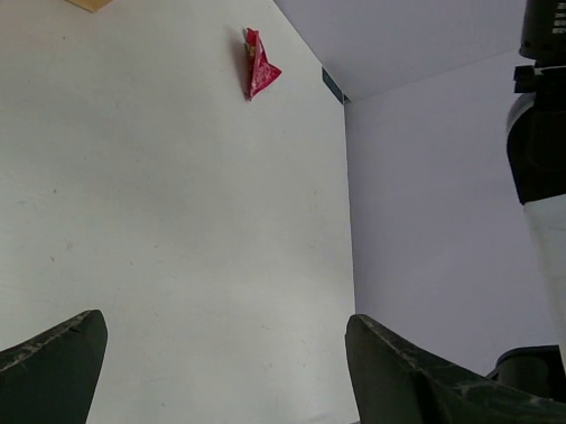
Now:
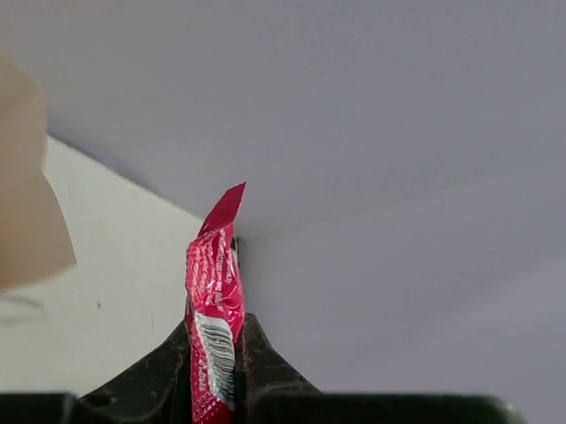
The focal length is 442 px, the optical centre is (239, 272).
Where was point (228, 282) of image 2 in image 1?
moved
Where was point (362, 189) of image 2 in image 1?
[502, 16]
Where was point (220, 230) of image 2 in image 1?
moved
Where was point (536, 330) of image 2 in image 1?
out of view
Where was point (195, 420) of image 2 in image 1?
on the gripper
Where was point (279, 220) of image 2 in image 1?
[397, 66]
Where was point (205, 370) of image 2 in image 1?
moved
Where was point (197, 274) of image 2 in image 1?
moved
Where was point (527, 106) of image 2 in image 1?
out of view
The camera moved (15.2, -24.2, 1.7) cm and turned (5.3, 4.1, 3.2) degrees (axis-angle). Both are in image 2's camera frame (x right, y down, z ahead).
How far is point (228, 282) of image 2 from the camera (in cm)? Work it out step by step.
Match in image 1: it moved, so can't triangulate
Estimated depth ≈ 10.8 cm
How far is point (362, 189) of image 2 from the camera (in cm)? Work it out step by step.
Match in image 1: (502, 16)
Lens distortion: small
With the camera's turn undone = (502, 16) rotated by (-5.3, -4.1, -3.2) degrees = (438, 64)
Parallax in y = 64 - 189 = -125 px
Pixels from centre = 64 - 272 = -208 px
Depth = (focal length × move down - pixels from centre × move ahead) / parallax = (442 × (-24.2) - (-208) × 1.7) / (-125) = (-10696.4 - (-353.6)) / (-125) = -10342.8 / (-125) = 82.7 cm
